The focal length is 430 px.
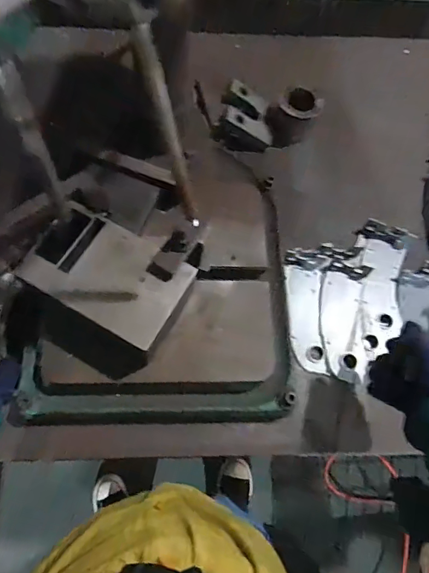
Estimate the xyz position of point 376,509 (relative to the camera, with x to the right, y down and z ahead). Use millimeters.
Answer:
(445, 616, 1195)

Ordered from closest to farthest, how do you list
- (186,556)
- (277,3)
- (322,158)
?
(186,556), (322,158), (277,3)

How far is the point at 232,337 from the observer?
58.5 cm

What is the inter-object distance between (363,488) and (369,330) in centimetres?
77.9

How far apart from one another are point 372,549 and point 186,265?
3.642 ft

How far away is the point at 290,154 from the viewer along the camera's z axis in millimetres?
743

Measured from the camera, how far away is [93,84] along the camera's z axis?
55.1 centimetres

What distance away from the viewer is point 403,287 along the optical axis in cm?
68.1

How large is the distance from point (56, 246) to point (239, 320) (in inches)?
10.16

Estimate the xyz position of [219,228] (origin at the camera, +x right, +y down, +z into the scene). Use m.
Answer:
(0.006, -0.089, 0.663)

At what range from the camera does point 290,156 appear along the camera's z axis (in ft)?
2.440

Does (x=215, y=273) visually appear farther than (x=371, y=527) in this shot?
No

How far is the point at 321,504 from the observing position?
4.191ft

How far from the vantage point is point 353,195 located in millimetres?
818

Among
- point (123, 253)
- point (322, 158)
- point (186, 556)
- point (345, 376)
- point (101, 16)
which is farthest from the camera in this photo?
point (322, 158)

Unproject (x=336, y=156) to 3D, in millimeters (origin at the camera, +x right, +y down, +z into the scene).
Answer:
(238, -255, 860)

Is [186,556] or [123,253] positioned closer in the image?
[186,556]

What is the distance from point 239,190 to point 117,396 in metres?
0.357

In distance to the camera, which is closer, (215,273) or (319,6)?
(215,273)

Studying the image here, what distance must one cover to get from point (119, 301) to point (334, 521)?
110.3 centimetres

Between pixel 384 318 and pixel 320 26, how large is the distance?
3.013 ft

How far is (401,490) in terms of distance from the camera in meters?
1.161

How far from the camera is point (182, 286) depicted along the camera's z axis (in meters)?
0.500
